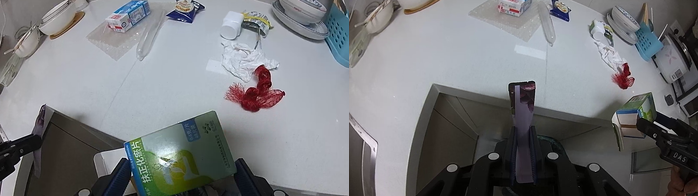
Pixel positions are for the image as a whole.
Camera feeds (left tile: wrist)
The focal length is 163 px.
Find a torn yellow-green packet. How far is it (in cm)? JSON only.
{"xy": [257, 22], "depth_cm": 29.0}
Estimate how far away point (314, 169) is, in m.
0.179
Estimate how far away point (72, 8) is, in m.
0.406
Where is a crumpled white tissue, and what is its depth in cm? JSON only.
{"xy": [245, 61], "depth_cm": 25.6}
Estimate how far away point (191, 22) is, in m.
0.342
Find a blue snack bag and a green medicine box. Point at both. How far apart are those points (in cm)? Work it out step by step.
Blue snack bag: pixel (184, 10), depth ~ 33.8 cm
Green medicine box: pixel (180, 153), depth ~ 11.2 cm
Gap across the image ~ 29.5 cm
Depth gap = 33.8 - 11.2 = 22.6 cm
Total distance = sqrt(gap across the image**2 + depth gap**2) = sqrt(29.5**2 + 22.6**2) = 37.2 cm
